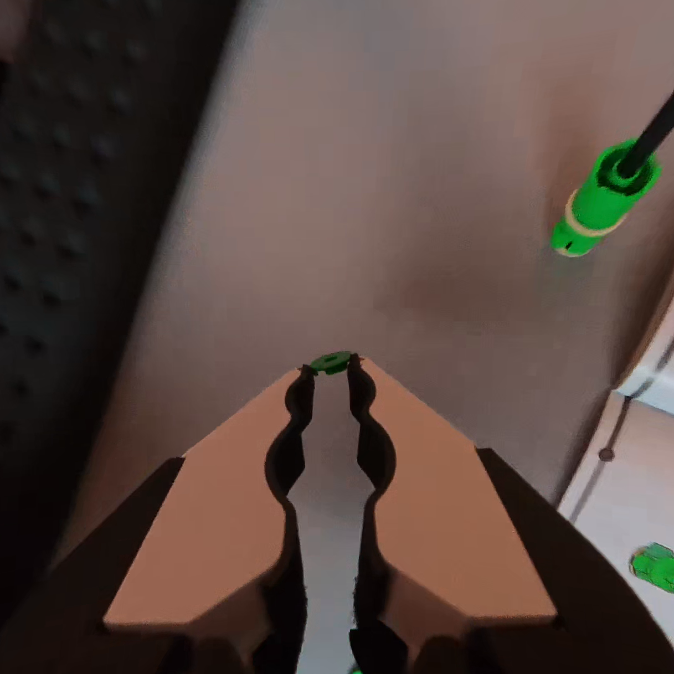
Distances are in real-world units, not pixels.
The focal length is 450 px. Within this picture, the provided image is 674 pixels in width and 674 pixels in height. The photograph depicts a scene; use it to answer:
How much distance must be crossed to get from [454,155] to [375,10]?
0.238 feet

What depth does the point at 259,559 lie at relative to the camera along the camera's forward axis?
68 mm

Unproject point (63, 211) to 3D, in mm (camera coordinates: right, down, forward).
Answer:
(-119, -52, 206)

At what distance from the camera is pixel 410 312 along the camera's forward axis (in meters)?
0.182

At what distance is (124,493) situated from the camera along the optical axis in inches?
7.81

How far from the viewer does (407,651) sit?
0.150 metres

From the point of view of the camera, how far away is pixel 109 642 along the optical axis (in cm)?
5.5

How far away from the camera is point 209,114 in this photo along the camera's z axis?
0.221 metres

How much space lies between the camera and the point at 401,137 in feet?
0.643

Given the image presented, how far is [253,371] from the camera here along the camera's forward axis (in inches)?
7.62

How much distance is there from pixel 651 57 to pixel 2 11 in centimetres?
33.4

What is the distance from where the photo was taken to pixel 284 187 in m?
0.205

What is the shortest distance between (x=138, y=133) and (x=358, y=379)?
0.152 meters

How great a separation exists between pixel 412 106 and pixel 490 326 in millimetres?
95

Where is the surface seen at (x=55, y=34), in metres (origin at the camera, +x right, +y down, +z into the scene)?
(-0.125, -0.130, 0.223)

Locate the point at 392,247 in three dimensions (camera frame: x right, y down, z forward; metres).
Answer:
(0.023, -0.034, 0.188)
